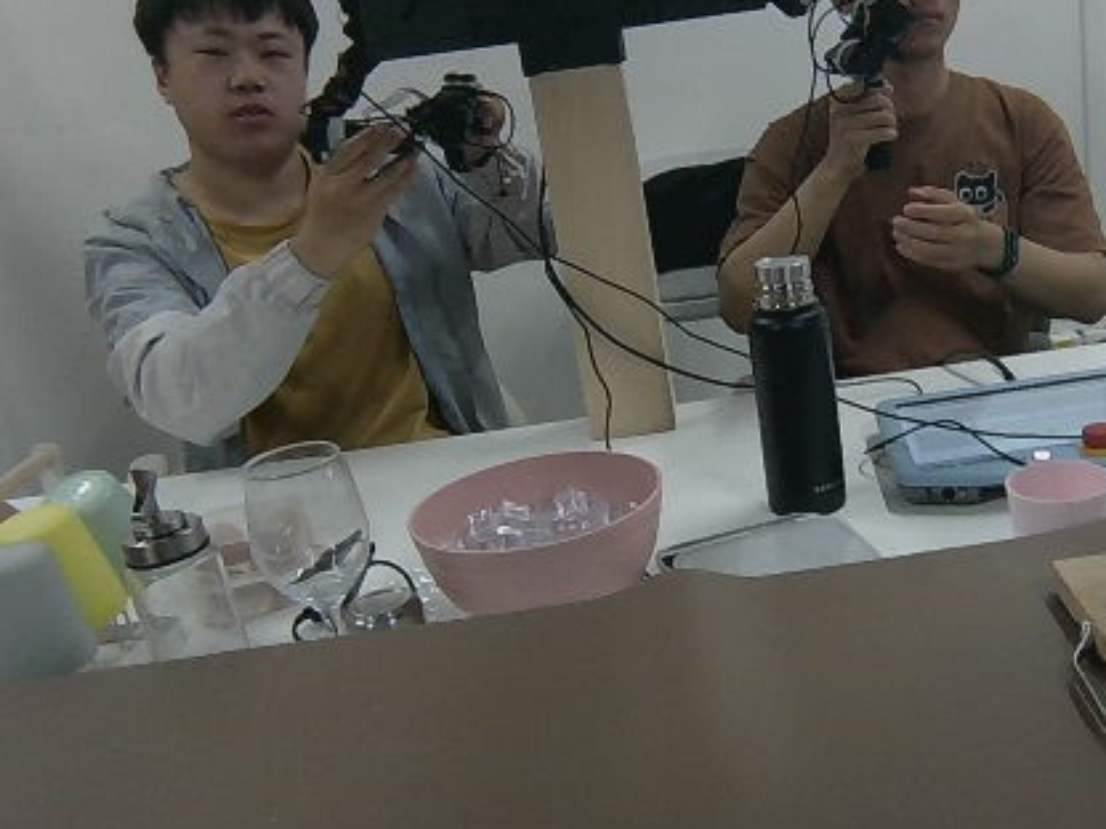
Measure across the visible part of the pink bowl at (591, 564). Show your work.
Actual size: about 17.3 cm
Edges: (419, 549), (658, 513)
Apparent size = sqrt((658 - 419)^2 + (549 - 513)^2) = 242 px
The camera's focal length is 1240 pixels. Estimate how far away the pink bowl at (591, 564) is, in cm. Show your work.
Distance from the camera = focal length * actual size / apparent size = 1240 * 17.3 / 242 = 88.6 cm
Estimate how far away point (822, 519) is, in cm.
98.1
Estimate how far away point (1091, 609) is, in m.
0.633
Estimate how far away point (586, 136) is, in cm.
125.1
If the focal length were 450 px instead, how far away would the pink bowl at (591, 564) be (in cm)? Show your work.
Distance from the camera = focal length * actual size / apparent size = 450 * 17.3 / 242 = 32.2 cm
